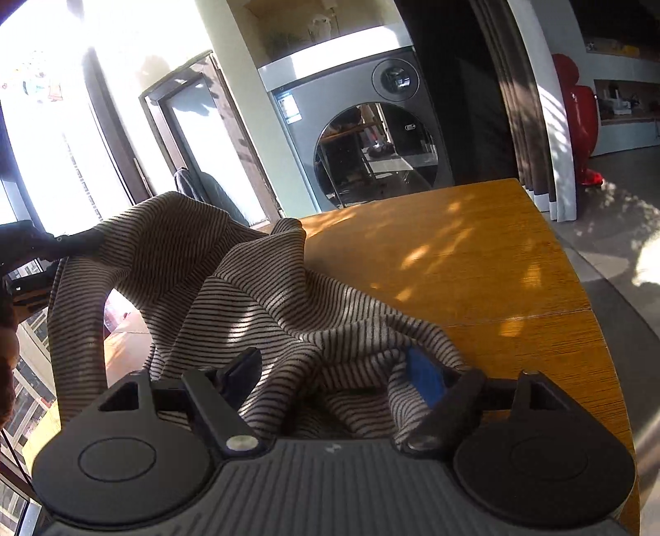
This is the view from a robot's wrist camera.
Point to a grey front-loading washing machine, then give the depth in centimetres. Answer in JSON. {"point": [371, 144], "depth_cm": 118}
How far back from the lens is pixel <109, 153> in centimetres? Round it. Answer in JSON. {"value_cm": 117}
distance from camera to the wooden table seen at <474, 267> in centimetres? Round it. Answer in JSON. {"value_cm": 24}
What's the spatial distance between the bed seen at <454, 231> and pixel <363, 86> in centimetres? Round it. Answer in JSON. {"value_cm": null}
